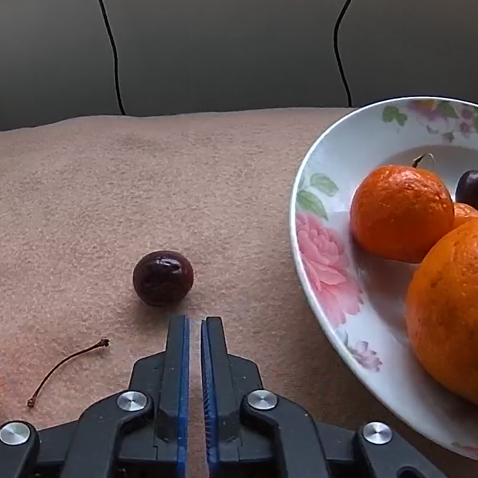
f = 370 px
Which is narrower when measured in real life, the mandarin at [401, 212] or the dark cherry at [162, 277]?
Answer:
the dark cherry
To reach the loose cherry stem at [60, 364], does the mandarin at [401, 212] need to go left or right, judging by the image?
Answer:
left
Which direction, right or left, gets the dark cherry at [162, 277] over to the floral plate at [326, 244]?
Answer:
right
